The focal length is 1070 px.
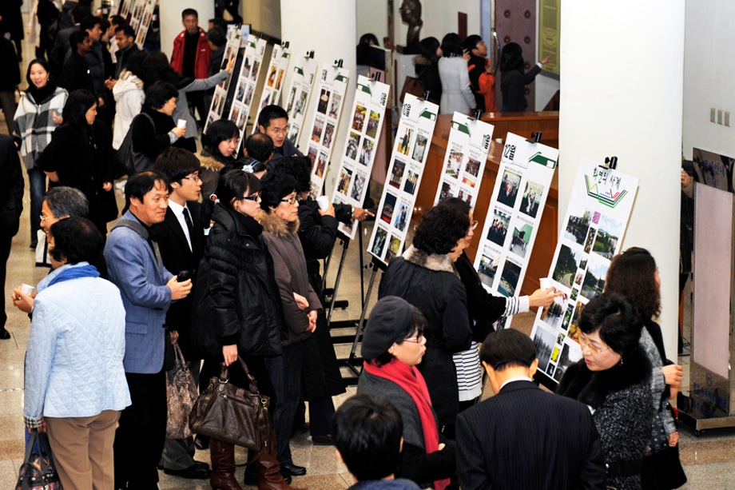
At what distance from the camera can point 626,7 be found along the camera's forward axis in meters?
5.62

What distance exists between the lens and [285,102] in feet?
40.8

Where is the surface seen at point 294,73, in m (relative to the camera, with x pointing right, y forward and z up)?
(-0.72, 10.51, 1.68)

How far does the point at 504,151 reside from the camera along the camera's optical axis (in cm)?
586

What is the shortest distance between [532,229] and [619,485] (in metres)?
1.96

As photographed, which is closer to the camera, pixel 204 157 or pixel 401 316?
pixel 401 316

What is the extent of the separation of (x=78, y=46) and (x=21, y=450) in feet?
27.2

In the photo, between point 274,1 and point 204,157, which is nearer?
point 204,157

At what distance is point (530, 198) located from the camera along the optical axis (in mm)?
5512

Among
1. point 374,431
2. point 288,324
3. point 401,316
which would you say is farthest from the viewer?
point 288,324

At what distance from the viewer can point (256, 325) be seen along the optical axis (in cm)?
506

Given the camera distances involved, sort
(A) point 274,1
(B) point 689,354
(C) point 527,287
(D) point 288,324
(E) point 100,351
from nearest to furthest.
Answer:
(E) point 100,351 < (D) point 288,324 < (B) point 689,354 < (C) point 527,287 < (A) point 274,1

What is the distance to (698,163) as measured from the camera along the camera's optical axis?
5.82 metres

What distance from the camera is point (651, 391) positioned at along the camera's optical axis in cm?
383

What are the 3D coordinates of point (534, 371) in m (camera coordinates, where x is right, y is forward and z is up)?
(0.53, 3.43, -0.40)

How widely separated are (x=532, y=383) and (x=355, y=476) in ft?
2.62

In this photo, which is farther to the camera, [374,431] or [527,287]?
[527,287]

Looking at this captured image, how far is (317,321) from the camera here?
579 centimetres

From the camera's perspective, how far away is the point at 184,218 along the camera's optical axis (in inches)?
221

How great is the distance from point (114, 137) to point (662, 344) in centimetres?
820

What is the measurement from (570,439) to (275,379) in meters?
2.36

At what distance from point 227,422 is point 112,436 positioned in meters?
0.59

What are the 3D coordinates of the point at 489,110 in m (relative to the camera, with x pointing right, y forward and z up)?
(1.50, 13.20, 1.65)
